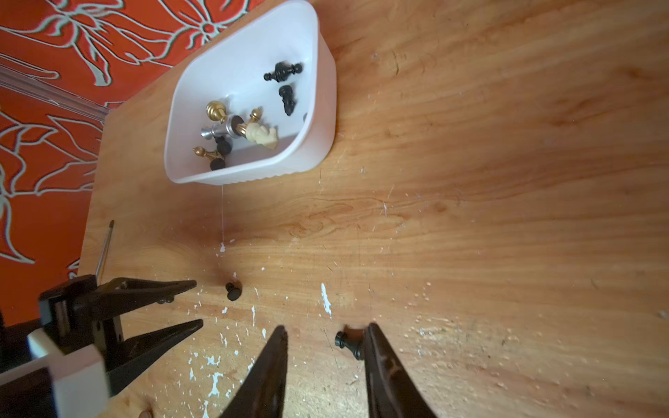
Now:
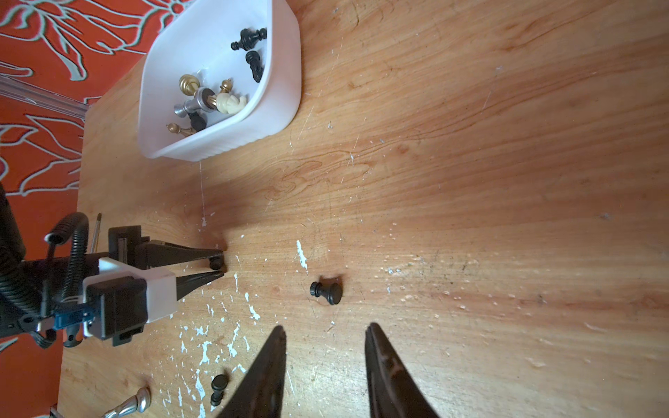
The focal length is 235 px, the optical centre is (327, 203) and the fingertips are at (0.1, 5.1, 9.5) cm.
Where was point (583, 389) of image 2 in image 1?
out of view
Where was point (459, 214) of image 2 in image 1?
[500, 285]
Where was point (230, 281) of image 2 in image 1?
[247, 314]
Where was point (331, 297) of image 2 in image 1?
[359, 352]
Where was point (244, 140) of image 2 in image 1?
[272, 174]
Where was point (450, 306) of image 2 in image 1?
[487, 381]
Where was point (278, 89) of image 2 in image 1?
[314, 135]
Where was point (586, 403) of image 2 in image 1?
out of view
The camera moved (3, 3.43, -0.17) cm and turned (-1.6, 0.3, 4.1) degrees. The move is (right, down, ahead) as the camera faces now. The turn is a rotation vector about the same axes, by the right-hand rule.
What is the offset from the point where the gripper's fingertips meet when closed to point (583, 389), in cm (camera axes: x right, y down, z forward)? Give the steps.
In image 1: out of view, so can't triangulate
Depth ≈ 13.4 cm
Right of the camera ≈ 14.7 cm
Down from the camera ≈ 9.9 cm
Offset = (right, down, depth) − fingertips = (14.7, 9.9, 13.4) − (0.1, 5.1, 9.5) = (14.6, 4.8, 3.9) cm
Is that point where the fingertips would close? no
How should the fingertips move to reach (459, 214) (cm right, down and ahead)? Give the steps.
In image 1: (500, 285)
Lens distortion: small, but non-square pixels can throw off triangulation
Depth ≈ 17.4 cm
Right of the camera ≈ 9.9 cm
Down from the camera ≈ 0.7 cm
Offset = (right, down, depth) − fingertips = (9.9, 0.7, 17.4) − (0.1, 5.1, 9.5) = (9.8, -4.4, 7.9) cm
Is that point where the fingertips would close? no
